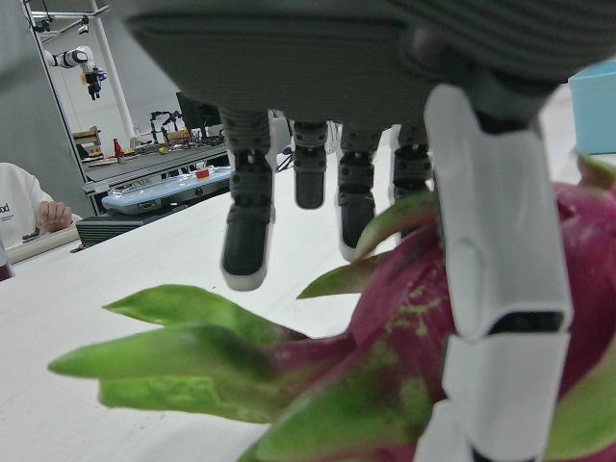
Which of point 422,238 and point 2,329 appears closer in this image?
point 422,238

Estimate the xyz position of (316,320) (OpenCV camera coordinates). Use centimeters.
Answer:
(0.5, 6.4, 31.1)

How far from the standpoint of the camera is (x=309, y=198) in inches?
8.98

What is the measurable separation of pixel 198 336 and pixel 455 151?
97 mm

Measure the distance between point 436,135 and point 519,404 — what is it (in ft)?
0.158

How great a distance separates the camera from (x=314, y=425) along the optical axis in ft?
0.401

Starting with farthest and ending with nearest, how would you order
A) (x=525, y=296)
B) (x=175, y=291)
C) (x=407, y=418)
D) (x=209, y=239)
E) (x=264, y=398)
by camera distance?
(x=209, y=239)
(x=175, y=291)
(x=264, y=398)
(x=407, y=418)
(x=525, y=296)

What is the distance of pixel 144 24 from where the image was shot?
0.258 feet

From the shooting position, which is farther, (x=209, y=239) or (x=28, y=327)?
(x=209, y=239)

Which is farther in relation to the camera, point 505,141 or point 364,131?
point 364,131

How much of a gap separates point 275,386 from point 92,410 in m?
0.169

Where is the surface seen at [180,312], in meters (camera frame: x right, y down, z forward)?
(-0.049, 0.032, 0.170)

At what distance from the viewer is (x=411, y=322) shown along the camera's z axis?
0.119 metres

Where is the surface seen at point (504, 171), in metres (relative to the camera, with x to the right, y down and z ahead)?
(0.031, -0.009, 0.072)

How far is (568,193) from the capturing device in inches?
4.53

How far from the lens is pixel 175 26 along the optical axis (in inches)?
3.07

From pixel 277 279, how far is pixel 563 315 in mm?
333

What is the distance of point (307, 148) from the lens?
21.0 cm

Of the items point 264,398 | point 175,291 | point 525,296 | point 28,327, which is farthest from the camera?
point 28,327

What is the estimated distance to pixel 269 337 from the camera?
167 millimetres

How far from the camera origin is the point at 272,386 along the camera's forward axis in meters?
0.144

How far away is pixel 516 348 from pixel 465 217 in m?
0.023

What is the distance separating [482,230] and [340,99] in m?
0.041
